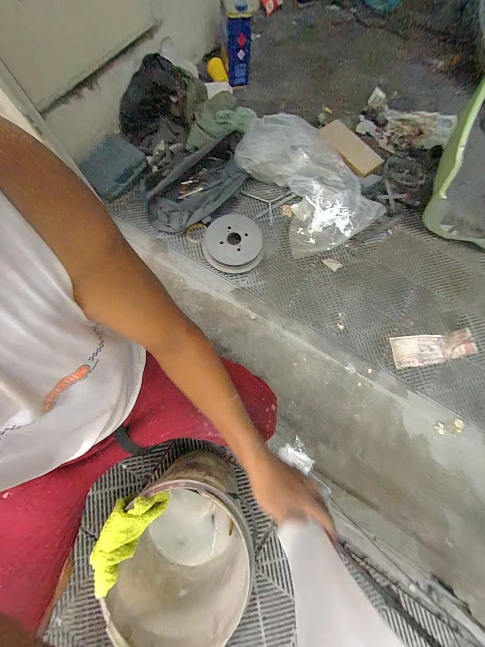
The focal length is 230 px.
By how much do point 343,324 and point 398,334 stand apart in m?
0.211

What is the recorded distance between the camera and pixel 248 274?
2.966ft

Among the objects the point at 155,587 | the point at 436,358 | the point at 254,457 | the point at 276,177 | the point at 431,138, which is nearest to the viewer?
the point at 254,457

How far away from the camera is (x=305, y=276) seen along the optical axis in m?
0.932

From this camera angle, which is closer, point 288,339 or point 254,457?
point 254,457

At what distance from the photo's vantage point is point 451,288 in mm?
936

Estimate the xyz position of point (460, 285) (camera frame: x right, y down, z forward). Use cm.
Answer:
(88.3, -15.3, 93.8)

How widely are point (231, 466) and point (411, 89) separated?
178.3 cm

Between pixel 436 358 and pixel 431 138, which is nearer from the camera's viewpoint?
pixel 436 358

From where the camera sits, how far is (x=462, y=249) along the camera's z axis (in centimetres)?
97.3

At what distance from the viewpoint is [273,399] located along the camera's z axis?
21.40 inches

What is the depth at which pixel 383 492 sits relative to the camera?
2.540 ft

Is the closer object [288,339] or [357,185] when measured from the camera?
[288,339]

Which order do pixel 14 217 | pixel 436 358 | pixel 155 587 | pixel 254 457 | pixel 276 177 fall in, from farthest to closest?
pixel 276 177 → pixel 436 358 → pixel 155 587 → pixel 254 457 → pixel 14 217

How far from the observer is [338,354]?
34.16 inches

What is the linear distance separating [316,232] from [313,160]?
27.6cm

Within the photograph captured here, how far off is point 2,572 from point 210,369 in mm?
464

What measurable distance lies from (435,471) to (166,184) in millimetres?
1466

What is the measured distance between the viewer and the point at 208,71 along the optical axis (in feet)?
3.622

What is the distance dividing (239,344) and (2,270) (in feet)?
2.469

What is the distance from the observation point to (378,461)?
0.797 meters

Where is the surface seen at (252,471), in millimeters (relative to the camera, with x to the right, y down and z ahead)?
(16, 223, 351)

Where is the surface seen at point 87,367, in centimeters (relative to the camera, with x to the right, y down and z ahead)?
(-18.6, 5.3, 27.8)
